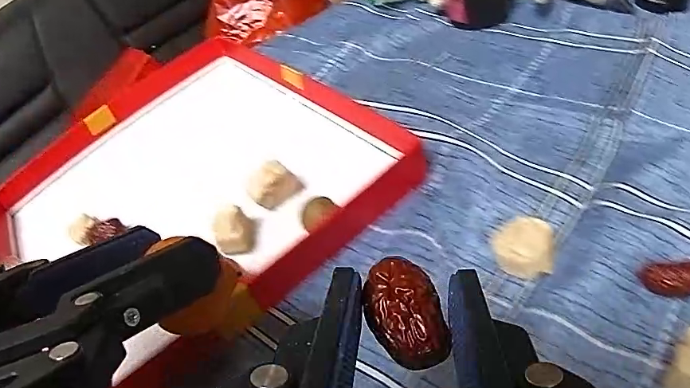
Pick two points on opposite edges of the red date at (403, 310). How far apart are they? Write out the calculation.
Real size: about 3.0 cm
Opposite edges: (384, 258), (425, 370)
Size in the image = sqrt((425 - 384)^2 + (370 - 258)^2) = 119 px
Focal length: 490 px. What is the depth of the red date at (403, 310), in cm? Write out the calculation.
Distance from the camera = focal length * real size / size in the image = 490 * 3.0 / 119 = 12.4 cm
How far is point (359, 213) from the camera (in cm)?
25.6
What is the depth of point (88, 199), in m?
0.32
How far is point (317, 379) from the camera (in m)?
0.08
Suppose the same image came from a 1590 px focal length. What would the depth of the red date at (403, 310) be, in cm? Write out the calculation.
Distance from the camera = focal length * real size / size in the image = 1590 * 3.0 / 119 = 40.1 cm
